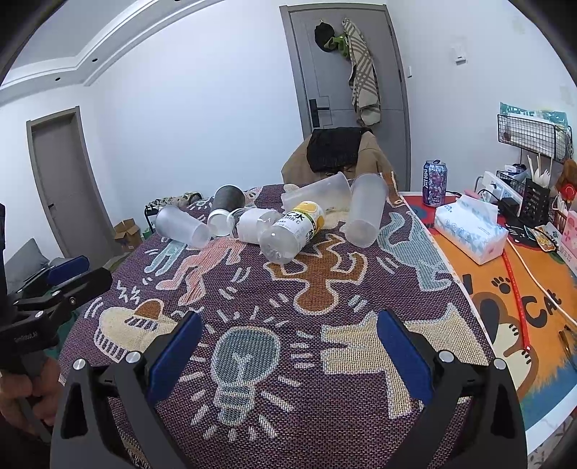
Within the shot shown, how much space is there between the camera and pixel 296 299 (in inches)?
11.39

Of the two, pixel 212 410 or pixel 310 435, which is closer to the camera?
pixel 310 435

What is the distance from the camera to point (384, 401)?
151mm

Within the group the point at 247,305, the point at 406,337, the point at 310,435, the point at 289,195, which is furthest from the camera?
the point at 289,195

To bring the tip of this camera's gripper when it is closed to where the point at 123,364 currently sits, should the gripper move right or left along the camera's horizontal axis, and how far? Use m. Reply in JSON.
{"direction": "left", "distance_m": 0.063}

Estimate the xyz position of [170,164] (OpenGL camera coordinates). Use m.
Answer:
(-1.133, 0.800, -1.814)

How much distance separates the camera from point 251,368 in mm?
208

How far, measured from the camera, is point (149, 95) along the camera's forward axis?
142.6cm

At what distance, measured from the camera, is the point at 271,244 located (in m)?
0.347

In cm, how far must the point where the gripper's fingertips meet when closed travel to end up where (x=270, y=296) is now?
17.7

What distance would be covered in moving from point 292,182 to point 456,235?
0.931 meters

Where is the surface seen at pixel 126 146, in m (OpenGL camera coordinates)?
(-1.718, 1.075, -1.708)

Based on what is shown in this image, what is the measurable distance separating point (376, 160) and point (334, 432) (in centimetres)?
90.7

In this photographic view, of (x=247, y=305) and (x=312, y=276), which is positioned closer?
(x=247, y=305)

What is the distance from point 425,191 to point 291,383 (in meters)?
0.512

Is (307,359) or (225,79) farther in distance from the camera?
(225,79)

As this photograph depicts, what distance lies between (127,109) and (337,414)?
2657 millimetres

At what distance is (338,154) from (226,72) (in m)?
1.312

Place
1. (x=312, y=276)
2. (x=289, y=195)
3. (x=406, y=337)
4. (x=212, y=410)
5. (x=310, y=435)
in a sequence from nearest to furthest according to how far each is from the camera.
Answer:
(x=406, y=337)
(x=310, y=435)
(x=212, y=410)
(x=312, y=276)
(x=289, y=195)

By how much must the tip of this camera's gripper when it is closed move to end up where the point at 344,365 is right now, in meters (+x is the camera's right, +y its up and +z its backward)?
(0.055, -0.081, -0.066)

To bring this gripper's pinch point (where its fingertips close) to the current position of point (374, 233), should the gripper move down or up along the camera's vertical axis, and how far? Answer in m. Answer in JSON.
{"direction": "up", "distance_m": 0.059}

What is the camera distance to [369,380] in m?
0.174

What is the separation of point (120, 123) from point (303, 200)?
7.960 feet

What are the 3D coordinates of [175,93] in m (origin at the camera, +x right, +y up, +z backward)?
(-1.011, 1.374, -1.439)

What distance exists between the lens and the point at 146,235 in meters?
2.138

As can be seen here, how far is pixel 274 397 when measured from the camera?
0.177 metres

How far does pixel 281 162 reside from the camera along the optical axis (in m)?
1.749
